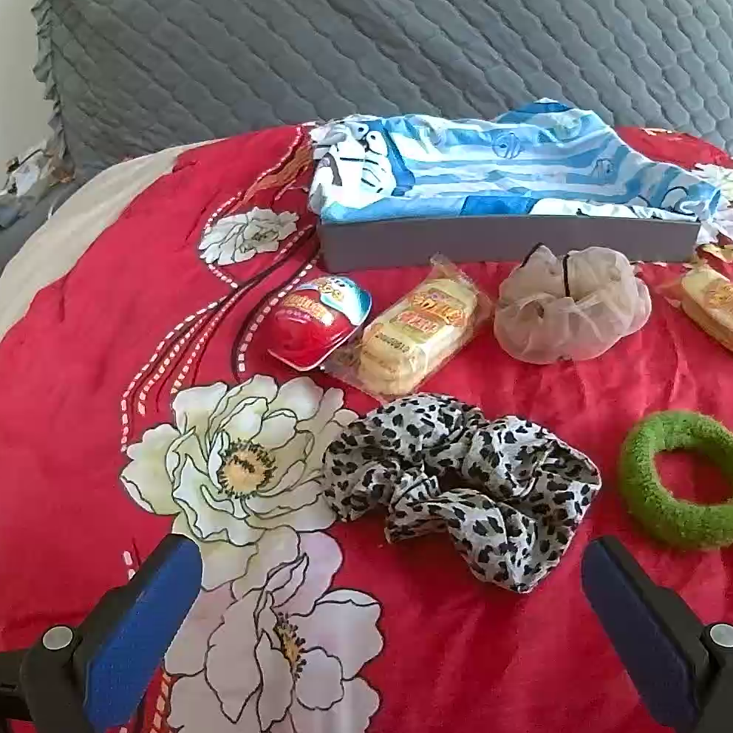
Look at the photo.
(1) After a quarter turn clockwise of the image, which of the leopard scrunchie located at (462, 484) or the red egg located at (318, 329) lies closer to the right edge?
Options: the red egg | the leopard scrunchie
Solution: the red egg
(2) If a laser dot intended for the biscuit pack fell on the beige scrunchie located at (573, 307), would the dot be off to the left or right of where it should be?
Options: left | right
Solution: right
(3) In a horizontally flipped copy of this photo, is the beige scrunchie located at (573, 307) to the left or right of the leopard scrunchie located at (462, 484)?
Options: right | left
Solution: left
(4) Suppose the left side of the image were blacked out. Would the part of the grey box located at (506, 240) be hidden?
Options: yes | no
Solution: no
